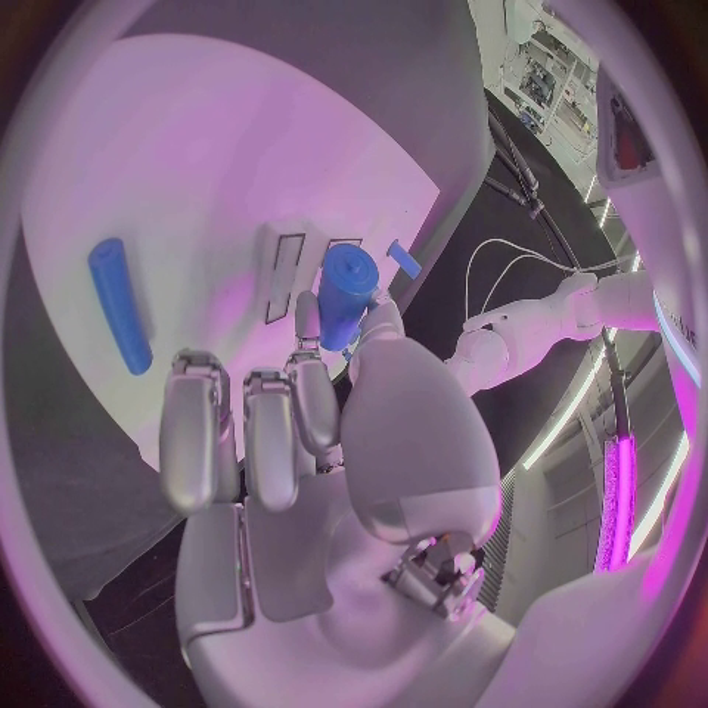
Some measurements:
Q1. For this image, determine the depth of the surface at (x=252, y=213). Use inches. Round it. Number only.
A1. 3

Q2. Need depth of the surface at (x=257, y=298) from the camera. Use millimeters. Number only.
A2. 123

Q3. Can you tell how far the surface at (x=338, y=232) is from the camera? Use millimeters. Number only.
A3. 143

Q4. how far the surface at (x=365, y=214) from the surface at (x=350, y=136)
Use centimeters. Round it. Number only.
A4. 6

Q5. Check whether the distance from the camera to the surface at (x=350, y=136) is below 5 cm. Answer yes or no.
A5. No.

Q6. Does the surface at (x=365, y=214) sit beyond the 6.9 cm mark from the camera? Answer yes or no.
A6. Yes.

